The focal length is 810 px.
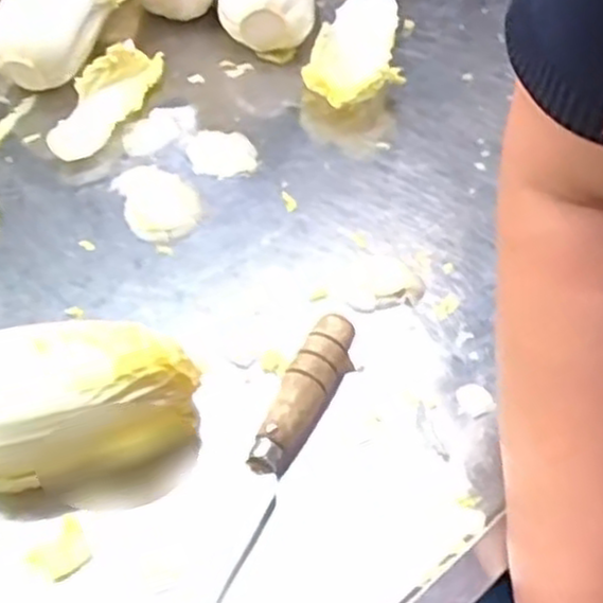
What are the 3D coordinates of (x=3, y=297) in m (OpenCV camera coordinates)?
(-0.178, -0.003, 0.484)

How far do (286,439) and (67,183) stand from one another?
0.25 m

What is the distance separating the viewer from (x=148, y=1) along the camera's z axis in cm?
62.7

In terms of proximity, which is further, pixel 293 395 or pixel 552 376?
pixel 293 395

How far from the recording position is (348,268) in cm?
50.9

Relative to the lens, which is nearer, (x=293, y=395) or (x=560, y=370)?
(x=560, y=370)

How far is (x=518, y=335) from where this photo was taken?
35.2cm

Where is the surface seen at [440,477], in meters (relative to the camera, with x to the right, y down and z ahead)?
(0.073, 0.092, 0.427)

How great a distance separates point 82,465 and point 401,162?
302mm

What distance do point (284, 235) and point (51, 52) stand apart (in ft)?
0.71

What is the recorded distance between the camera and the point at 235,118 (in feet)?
1.94

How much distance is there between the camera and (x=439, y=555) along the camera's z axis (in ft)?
1.32

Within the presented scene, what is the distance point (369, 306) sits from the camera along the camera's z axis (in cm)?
49.2

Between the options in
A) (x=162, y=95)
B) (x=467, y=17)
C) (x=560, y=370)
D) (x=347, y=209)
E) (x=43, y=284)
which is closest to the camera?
(x=560, y=370)

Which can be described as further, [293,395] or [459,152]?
[459,152]

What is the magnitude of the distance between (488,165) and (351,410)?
225 mm

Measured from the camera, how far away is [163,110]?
0.58 meters

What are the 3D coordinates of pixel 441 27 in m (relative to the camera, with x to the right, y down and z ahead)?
(0.116, -0.227, 0.668)

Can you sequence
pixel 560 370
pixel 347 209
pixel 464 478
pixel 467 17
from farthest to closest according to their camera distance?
1. pixel 467 17
2. pixel 347 209
3. pixel 464 478
4. pixel 560 370

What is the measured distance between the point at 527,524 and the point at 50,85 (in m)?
0.43

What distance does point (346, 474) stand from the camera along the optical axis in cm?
42.5

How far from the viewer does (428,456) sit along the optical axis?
1.419 feet

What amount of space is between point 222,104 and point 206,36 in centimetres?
7.3
